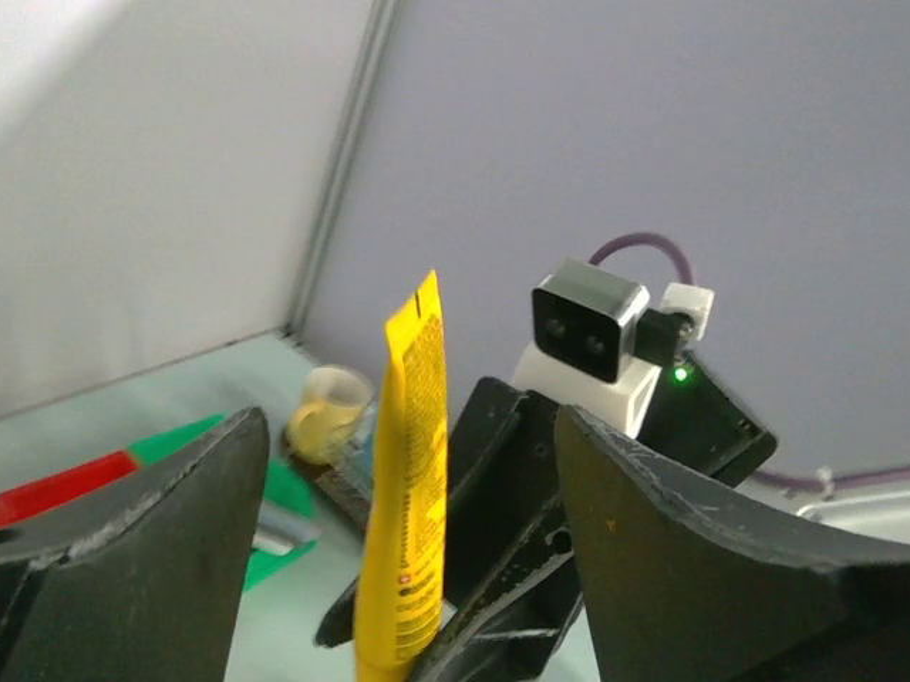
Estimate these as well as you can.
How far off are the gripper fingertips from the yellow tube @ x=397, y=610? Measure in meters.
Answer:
~0.073 m
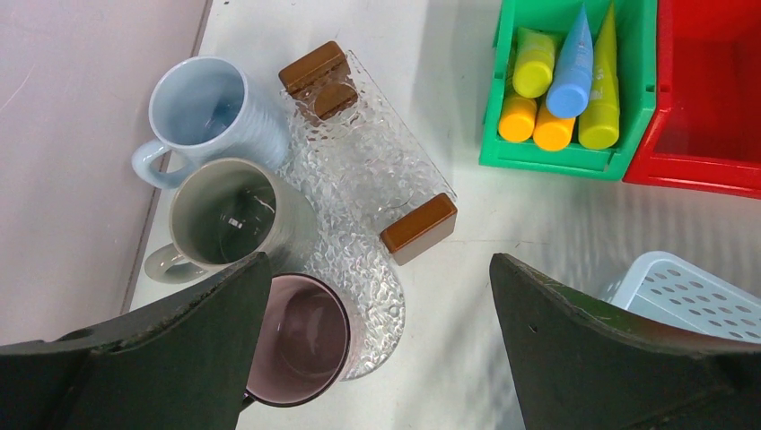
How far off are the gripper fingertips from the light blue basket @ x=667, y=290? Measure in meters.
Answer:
~0.262 m
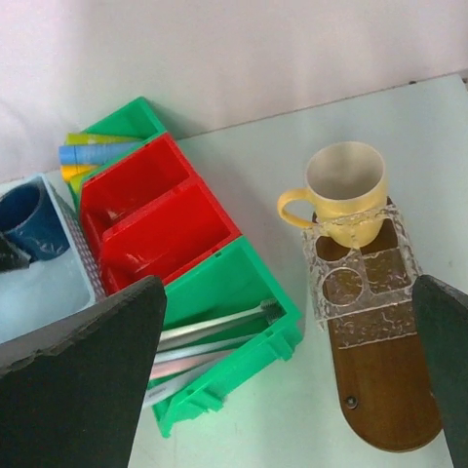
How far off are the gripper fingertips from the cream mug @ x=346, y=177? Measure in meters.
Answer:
~0.318 m
